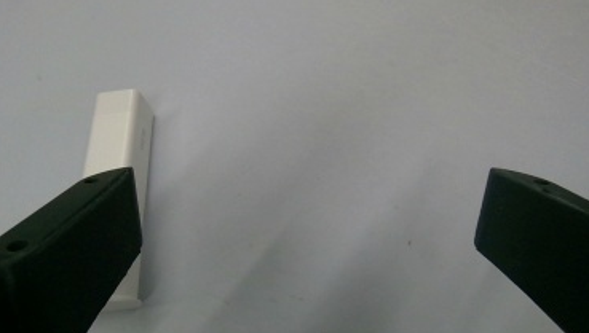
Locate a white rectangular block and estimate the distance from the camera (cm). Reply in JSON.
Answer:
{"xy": [114, 129], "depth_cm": 14.2}

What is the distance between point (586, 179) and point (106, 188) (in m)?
0.176

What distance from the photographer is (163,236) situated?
14.3cm

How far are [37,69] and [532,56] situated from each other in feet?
0.842

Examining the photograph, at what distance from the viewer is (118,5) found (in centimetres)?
20.3

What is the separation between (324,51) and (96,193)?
0.449 ft

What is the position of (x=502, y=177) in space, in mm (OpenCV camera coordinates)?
(49, 3, 83)

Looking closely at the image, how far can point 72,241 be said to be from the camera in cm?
6.4

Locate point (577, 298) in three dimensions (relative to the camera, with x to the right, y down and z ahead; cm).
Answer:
(5.4, 2.5, 6.7)

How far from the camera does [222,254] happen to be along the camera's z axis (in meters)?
0.139

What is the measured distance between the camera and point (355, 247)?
0.138m

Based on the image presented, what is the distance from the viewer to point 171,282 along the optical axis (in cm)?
13.5

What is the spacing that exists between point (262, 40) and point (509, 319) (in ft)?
0.543

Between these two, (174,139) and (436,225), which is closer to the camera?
(436,225)

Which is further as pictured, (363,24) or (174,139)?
(363,24)

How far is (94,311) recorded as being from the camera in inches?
2.81

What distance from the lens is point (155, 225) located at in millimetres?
145
